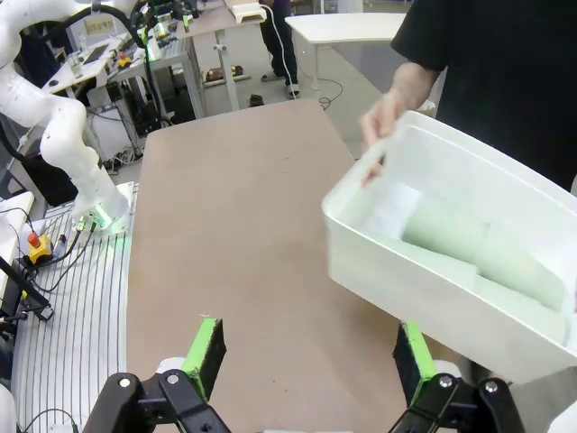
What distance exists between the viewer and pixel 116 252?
0.886 meters

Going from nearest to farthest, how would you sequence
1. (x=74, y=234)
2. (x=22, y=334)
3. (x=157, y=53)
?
1. (x=22, y=334)
2. (x=74, y=234)
3. (x=157, y=53)

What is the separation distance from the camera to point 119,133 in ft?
7.587

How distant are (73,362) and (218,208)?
57.3 centimetres

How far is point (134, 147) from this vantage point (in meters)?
2.383

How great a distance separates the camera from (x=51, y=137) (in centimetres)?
64.1

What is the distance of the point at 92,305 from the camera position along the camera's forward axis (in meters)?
0.772

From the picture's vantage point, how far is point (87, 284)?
2.678ft

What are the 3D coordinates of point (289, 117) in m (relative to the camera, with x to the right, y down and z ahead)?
(0.003, -0.361, 1.014)

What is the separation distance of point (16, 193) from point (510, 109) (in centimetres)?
329.0

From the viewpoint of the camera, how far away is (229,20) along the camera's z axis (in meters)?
1.930

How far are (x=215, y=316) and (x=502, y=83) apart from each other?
0.683m

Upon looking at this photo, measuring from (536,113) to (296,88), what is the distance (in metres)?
2.783

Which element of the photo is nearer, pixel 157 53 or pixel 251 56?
pixel 157 53

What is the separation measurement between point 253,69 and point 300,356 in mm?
3515

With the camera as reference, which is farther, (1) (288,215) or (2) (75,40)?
(2) (75,40)

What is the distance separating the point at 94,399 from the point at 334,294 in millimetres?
629

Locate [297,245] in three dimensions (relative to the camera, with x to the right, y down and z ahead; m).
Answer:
(0.019, 0.038, 0.689)

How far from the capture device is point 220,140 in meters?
0.962

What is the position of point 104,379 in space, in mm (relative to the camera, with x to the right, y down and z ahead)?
(-451, 369, 636)

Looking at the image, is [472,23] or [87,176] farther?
[87,176]

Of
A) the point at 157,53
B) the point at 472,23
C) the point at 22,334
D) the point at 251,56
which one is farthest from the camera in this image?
the point at 251,56

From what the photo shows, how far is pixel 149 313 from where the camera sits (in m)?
0.605
